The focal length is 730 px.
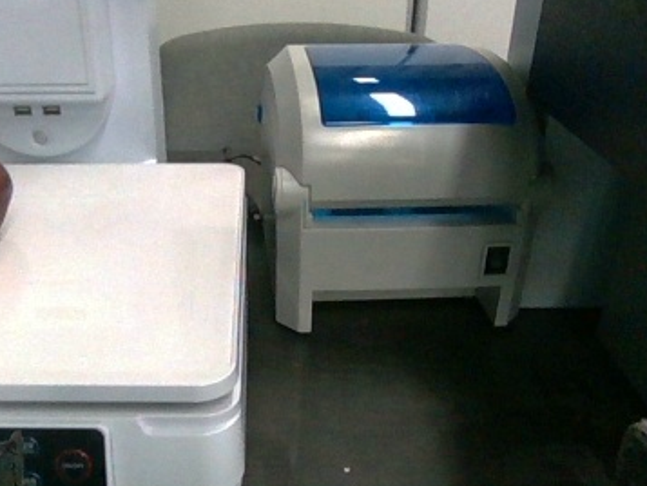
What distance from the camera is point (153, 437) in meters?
0.326

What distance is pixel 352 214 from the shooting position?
492 millimetres

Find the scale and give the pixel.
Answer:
[106, 300]

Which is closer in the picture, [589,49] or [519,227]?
[589,49]

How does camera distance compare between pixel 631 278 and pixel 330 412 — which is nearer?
pixel 330 412

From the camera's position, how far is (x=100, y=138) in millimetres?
630

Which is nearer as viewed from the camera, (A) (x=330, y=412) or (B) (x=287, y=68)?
(A) (x=330, y=412)

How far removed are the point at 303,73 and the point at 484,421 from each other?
0.255 meters

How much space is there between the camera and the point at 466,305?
0.573 m

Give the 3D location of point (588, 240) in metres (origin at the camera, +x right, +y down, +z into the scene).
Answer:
(0.183, -0.001, 0.534)

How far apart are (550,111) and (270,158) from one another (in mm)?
181

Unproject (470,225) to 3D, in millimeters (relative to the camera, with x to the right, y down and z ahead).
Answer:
(96, -11, 501)

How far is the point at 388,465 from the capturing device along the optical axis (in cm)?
41.1

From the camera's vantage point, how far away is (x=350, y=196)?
478 mm

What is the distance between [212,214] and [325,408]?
0.147m

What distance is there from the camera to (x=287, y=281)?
51.1 cm

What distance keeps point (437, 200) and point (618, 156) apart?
133mm

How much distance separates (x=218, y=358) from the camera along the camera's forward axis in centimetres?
34.1
